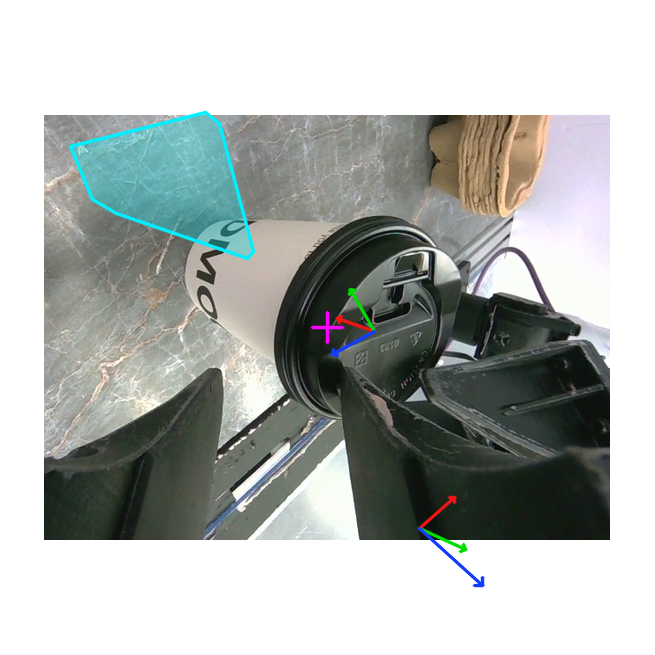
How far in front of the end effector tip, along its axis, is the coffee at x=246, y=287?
4.0 centimeters

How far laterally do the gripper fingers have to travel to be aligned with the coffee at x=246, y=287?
1.5 centimeters left

